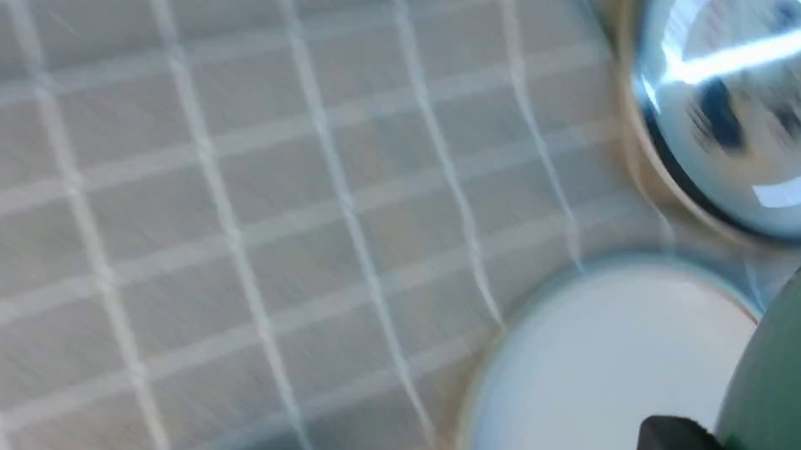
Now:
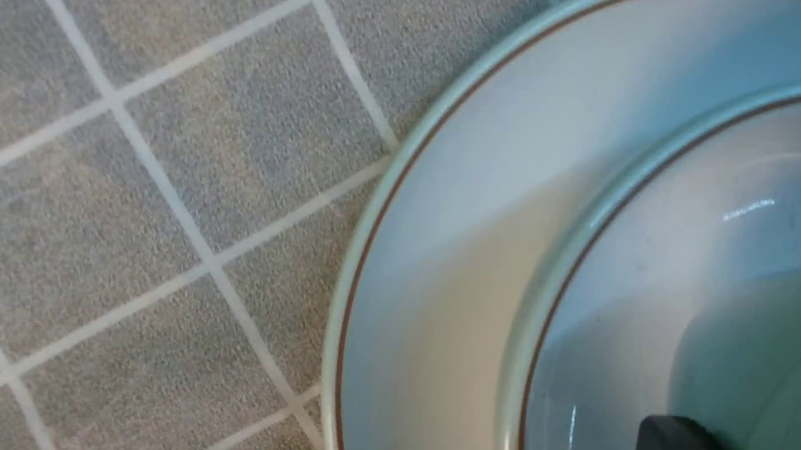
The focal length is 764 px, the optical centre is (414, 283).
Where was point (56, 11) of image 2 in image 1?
[360, 247]
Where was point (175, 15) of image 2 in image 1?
[411, 254]
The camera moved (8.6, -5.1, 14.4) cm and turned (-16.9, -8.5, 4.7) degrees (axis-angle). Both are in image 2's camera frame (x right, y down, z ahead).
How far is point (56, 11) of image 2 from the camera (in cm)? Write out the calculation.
Same point in image 1: (360, 247)
Lens distortion: small
Corrected for the turn = (360, 247) rotated by (16.9, 8.5, -4.7) degrees = (462, 11)
Shift in x = 462 − 56 = 406 px
Pixels from centre = 462 − 414 = 48 px
Depth = (focal length × move right − pixels from centre × move ahead) / shift = (764 × 8.6 − 48 × 14.4) / 406 = (6570.4 − 691.2) / 406 = 5879.2 / 406 = 14.5 cm
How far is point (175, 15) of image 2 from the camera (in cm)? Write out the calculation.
Same point in image 1: (411, 254)
Lens distortion: small
Corrected for the turn = (411, 254) rotated by (16.9, 8.5, -4.7) degrees = (517, 13)
Shift in x = 517 − 175 = 342 px
Pixels from centre = 517 − 414 = 103 px
Depth = (focal length × move right − pixels from centre × move ahead) / shift = (764 × 8.6 − 103 × 14.4) / 342 = (6570.4 − 1483.2) / 342 = 5087.2 / 342 = 14.9 cm
